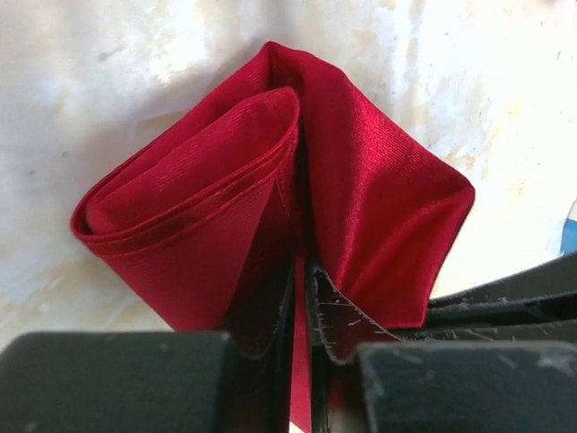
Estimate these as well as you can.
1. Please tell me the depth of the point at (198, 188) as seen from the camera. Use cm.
10 cm
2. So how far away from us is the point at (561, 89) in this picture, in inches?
11 in
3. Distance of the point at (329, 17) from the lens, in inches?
5 in
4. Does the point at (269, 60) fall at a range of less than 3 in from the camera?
Nope
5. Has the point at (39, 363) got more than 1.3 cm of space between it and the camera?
Yep
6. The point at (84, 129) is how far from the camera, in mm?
95 mm
